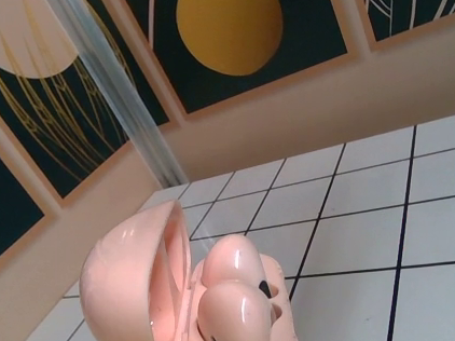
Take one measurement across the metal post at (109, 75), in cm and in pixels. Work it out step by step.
True span ≈ 6.0 cm
Opposite edges: (95, 84), (123, 68)
Span in pixels = √((123 - 95)² + (84 - 68)²) = 32 px
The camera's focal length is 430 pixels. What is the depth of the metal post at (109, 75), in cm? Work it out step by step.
Distance from the camera = focal length · true span / span in pixels = 430 · 6.0 / 32 = 80.6 cm
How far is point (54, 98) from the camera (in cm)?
70.2
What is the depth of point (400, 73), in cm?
61.4
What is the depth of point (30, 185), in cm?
64.4
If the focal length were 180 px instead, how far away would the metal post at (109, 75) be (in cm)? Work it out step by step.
Distance from the camera = focal length · true span / span in pixels = 180 · 6.0 / 32 = 33.8 cm
